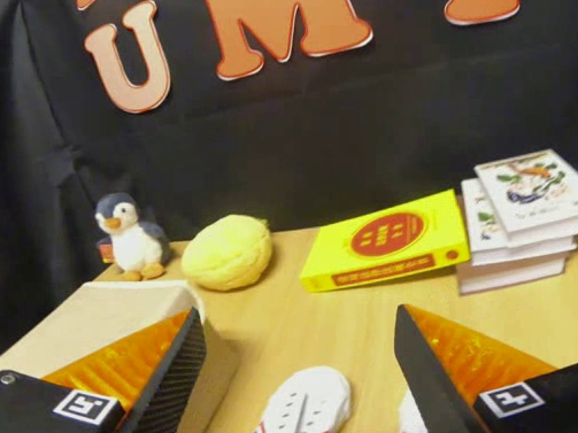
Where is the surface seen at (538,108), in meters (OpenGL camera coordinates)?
(0.505, 0.229, -0.611)

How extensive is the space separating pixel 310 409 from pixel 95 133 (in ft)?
3.537

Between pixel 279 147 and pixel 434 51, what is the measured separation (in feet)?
1.386

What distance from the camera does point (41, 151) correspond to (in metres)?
1.064

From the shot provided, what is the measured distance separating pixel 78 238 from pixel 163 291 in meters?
0.913

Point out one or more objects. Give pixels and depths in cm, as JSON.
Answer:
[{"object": "small plush penguin", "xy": [132, 234], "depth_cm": 76.4}, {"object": "yellow book", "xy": [385, 239], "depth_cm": 56.7}, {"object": "yellow round plush", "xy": [228, 252], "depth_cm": 62.3}]

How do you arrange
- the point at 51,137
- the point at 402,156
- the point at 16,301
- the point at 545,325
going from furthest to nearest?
the point at 51,137
the point at 16,301
the point at 402,156
the point at 545,325

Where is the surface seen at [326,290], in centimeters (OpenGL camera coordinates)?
(5.8, -13.3, -57.8)

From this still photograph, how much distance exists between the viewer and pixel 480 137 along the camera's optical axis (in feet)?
2.259

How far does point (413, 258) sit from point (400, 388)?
21.0 cm

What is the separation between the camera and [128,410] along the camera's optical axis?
0.271ft

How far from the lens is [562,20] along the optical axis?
1.617 feet

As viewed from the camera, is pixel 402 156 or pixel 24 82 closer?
pixel 402 156

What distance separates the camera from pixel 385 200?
83.0 cm

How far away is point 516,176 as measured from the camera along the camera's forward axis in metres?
0.531

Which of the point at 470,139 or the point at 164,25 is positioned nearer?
the point at 470,139

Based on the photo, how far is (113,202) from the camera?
0.736 m

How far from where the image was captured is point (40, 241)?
3.493 feet
